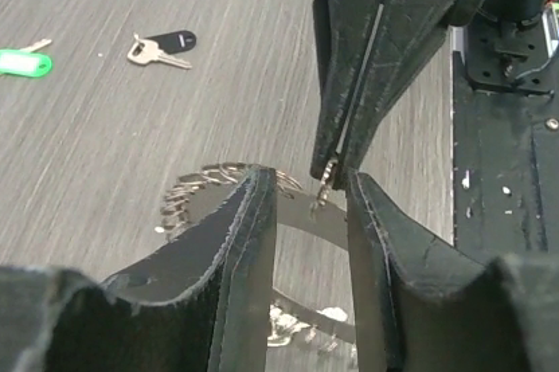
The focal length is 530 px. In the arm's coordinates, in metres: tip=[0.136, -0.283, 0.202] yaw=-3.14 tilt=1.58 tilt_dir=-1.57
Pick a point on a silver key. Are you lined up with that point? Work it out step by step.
Silver key: pixel (147, 53)
Going straight down, the gripper lands at: (308, 364)
Gap right in the picture ≈ -0.135 m
Gap up in the picture ≈ 0.235 m
Picture right, in the arm's axes = (cos(yaw), sin(yaw)) = (cos(-3.14), sin(-3.14)) = (-1.000, -0.002)
Picture up, in the arm's axes = (-sin(yaw), cos(yaw)) = (0.002, -1.000)
Move = gap right × picture right + gap up × picture up = -0.135 × (-1.000, -0.002) + 0.235 × (0.002, -1.000) = (0.135, -0.235) m
Goal = tip + move = (0.136, -0.283) + (0.135, -0.235) = (0.271, -0.518) m
Distance to move = √(0.135² + (-0.235)²) = 0.271 m
Lined up (within 0.02 m)? 0.271 ≥ 0.02, so no
